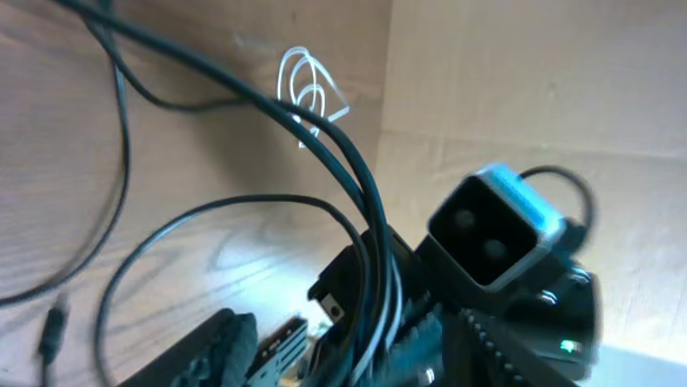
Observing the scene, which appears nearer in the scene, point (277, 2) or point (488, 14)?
point (277, 2)

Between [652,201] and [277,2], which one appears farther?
[652,201]

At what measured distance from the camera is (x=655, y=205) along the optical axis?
720mm

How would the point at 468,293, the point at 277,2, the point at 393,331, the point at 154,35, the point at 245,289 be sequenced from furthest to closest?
the point at 245,289 → the point at 277,2 → the point at 154,35 → the point at 468,293 → the point at 393,331

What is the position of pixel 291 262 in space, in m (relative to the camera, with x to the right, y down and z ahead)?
(-0.085, 0.113, 0.629)

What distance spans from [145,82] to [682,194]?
0.90 metres

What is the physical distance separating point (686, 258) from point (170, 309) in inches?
35.51

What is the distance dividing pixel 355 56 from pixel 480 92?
0.29 metres

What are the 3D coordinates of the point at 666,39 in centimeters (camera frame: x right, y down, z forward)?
(58.2, -27.8, 67.0)

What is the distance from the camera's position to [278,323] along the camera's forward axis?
61.8cm

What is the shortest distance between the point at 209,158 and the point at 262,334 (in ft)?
0.98

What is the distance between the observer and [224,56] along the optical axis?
1.364ft

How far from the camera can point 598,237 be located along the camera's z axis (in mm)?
771

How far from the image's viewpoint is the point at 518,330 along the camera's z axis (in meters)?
0.23

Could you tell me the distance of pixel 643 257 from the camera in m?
0.74

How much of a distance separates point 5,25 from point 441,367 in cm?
31.8

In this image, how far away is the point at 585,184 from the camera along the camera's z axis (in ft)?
2.51

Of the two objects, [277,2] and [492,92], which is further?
[492,92]

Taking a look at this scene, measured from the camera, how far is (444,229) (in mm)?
179

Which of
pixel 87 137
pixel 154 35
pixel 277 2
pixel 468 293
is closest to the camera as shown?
pixel 468 293

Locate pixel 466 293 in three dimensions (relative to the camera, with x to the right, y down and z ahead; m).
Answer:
(0.058, 0.048, 0.180)

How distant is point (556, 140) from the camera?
30.37 inches

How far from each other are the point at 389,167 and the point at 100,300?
0.70m
